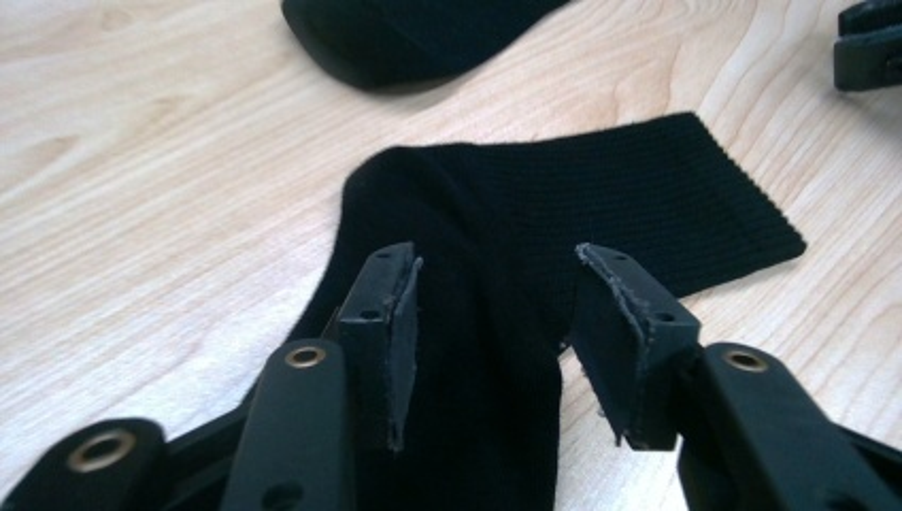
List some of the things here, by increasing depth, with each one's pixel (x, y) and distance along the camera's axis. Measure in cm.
- black sock: [496, 231], 14.8 cm
- black sock: [362, 43], 17.8 cm

